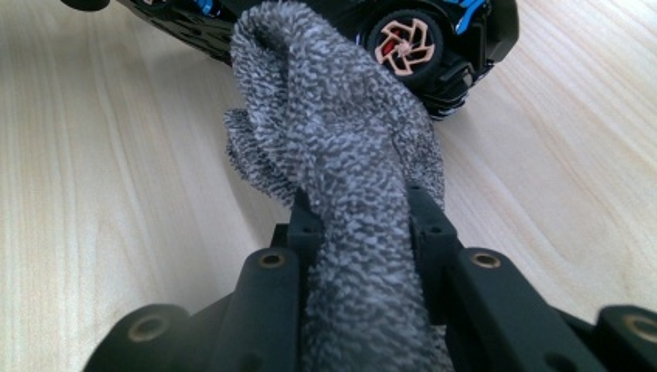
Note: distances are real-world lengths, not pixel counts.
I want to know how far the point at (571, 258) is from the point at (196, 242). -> Around 0.147 metres.
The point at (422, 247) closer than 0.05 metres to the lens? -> no
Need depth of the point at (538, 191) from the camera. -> It's about 0.140 metres away.
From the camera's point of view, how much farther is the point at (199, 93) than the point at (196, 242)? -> About 0.036 metres.
